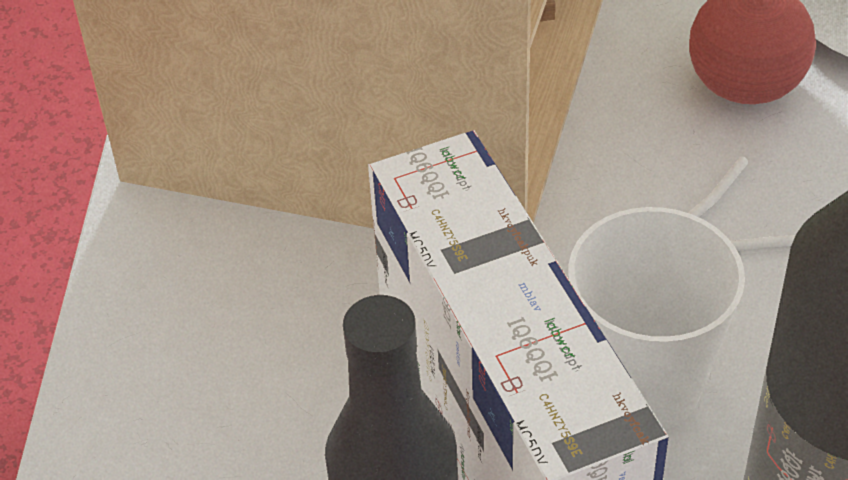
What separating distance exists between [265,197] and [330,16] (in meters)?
0.17

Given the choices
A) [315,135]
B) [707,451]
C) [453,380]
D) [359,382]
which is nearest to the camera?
[359,382]

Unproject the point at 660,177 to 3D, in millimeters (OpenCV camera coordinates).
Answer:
(149, -39, 1033)

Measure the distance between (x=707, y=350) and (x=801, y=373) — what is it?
15.6cm

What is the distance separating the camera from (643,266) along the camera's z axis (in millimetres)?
907

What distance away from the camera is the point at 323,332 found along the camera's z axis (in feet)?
3.15

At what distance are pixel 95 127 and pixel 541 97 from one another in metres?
1.05

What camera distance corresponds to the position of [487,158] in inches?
32.79

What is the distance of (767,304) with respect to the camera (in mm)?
963

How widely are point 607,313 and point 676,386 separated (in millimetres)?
72

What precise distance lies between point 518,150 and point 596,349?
8.05 inches

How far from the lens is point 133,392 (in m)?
0.94

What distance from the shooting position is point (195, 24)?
0.92 meters

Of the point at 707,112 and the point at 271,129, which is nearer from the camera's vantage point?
the point at 271,129

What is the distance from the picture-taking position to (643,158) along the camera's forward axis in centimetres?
104.5

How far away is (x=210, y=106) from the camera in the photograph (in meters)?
0.97

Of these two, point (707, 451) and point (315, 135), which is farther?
point (315, 135)

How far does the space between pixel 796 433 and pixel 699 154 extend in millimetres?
356

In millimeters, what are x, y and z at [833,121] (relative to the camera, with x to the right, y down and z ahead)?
(265, -77, 1060)

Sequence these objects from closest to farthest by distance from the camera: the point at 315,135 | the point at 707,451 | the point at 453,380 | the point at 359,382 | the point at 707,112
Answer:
the point at 359,382 → the point at 453,380 → the point at 707,451 → the point at 315,135 → the point at 707,112

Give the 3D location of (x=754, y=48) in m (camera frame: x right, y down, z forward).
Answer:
(0.206, -0.119, 1.019)

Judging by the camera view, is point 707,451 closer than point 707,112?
Yes

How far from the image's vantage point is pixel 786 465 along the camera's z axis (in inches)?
29.10
